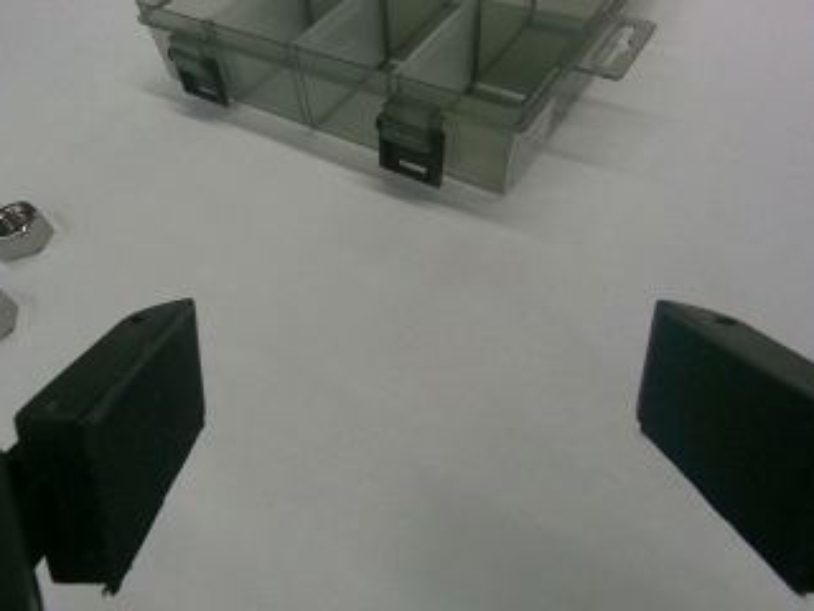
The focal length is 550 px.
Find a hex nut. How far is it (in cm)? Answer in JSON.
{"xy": [19, 230], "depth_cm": 21.8}
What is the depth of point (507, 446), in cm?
15.9
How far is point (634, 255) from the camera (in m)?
0.19
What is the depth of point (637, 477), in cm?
15.1
